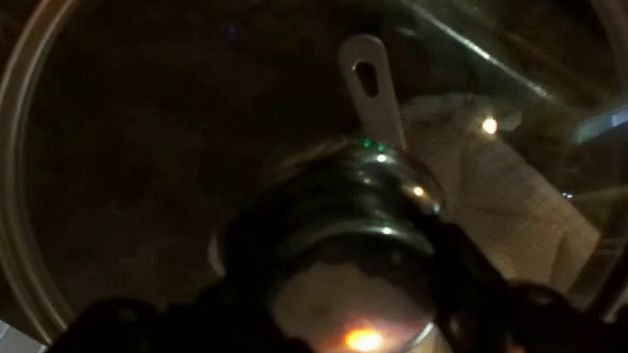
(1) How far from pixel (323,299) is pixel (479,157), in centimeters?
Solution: approx 19cm
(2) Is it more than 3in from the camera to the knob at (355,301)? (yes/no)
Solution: Yes.
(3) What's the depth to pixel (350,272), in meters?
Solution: Estimated at 0.15m.
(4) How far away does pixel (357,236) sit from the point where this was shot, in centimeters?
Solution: Somewhere near 15cm.
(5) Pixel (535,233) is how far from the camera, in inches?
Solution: I'd say 13in.
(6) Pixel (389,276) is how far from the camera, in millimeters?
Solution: Approximately 155mm.
